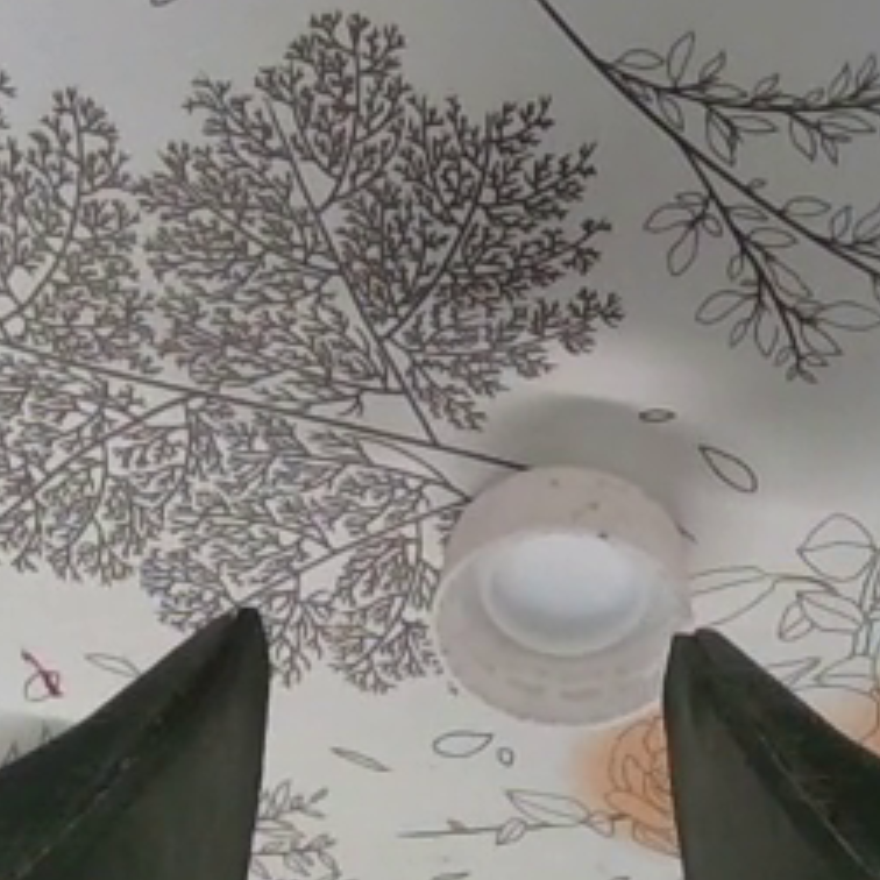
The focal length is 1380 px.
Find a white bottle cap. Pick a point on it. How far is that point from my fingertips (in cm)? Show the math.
Where the fingertips would meet: pixel (462, 650), depth ≈ 14.9 cm
White bottle cap: pixel (560, 609), depth ≈ 16.8 cm
Forward = object depth - fingertip depth = 16.8 - 14.9 = 1.9 cm
Right of the fingertips ≈ 1.2 cm
Down from the fingertips ≈ -0.2 cm
Total distance = √(forward² + right² + down²) = √(1.9² + 1.2² + (-0.2)²) = 2.3 cm
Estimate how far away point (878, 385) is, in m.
0.155
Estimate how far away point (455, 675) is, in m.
0.172
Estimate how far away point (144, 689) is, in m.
0.119
